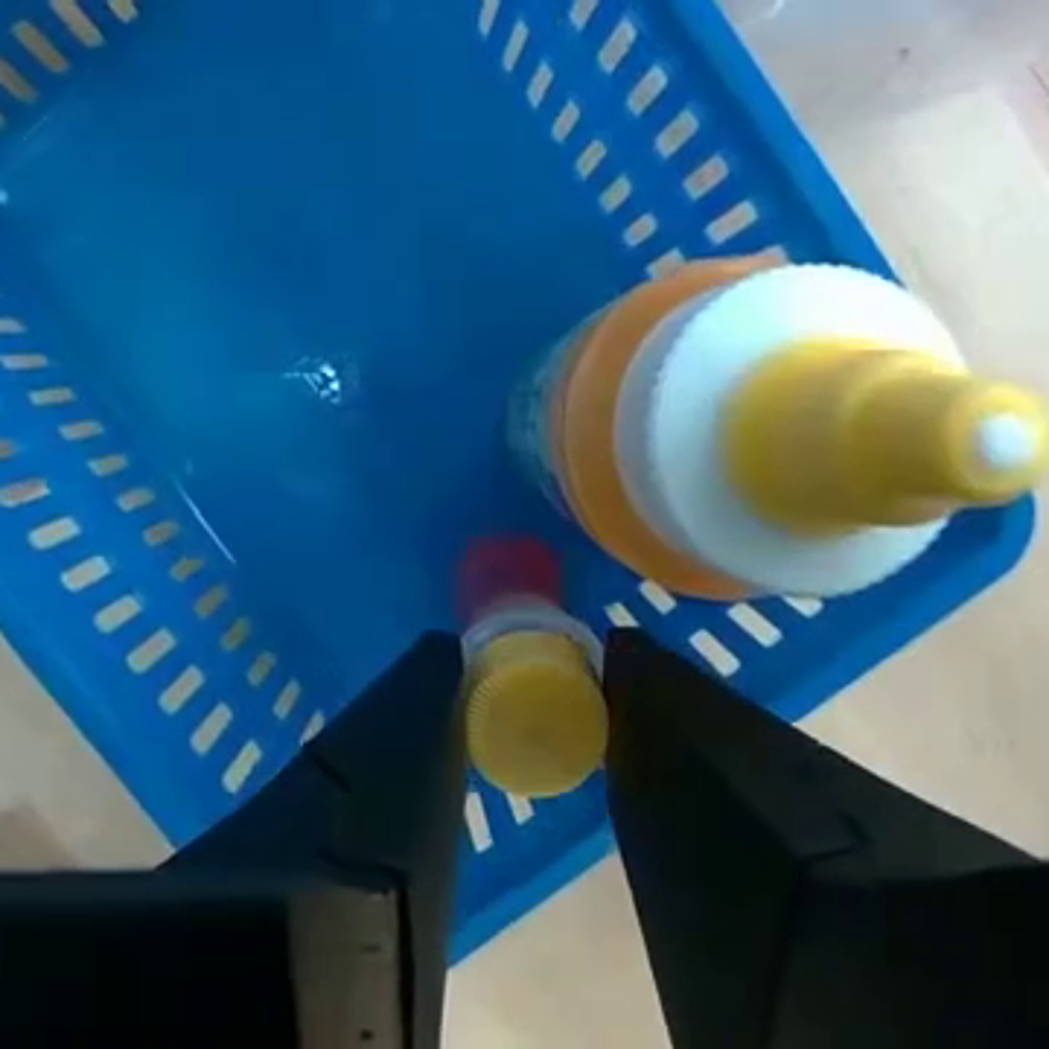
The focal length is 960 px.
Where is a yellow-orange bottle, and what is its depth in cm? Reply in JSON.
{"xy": [761, 432], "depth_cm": 7.0}
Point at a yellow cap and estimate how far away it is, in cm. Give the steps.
Location: (534, 694)
Edge pixels: (536, 630), (536, 796)
Apparent span = 796 - 630 = 166 px
True span ≈ 1.7 cm
Depth = focal length × true span / apparent span = 960 × 1.7 / 166 = 9.8 cm
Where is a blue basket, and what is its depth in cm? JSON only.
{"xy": [158, 252], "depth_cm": 16.6}
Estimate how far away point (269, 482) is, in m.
0.172
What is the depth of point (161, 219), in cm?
16.6
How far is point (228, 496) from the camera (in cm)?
17.2
